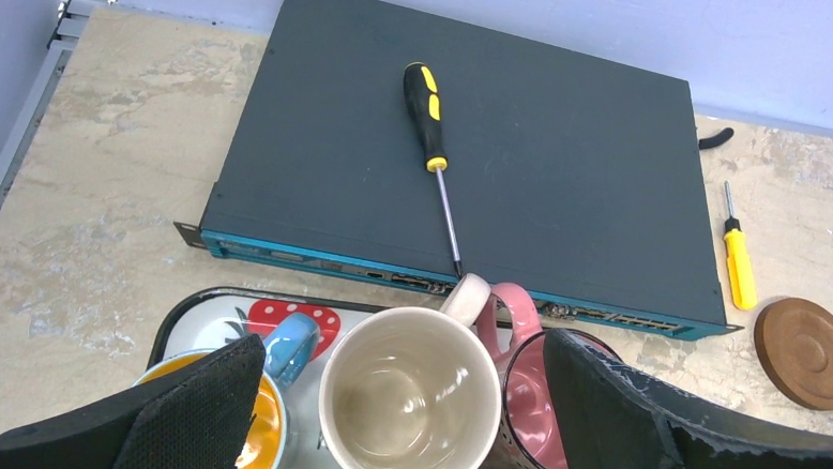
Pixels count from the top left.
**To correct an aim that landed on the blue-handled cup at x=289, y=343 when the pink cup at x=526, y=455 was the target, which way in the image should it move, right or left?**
right

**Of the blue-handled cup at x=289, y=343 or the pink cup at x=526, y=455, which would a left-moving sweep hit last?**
the blue-handled cup

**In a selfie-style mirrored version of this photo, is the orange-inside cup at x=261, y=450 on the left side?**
no

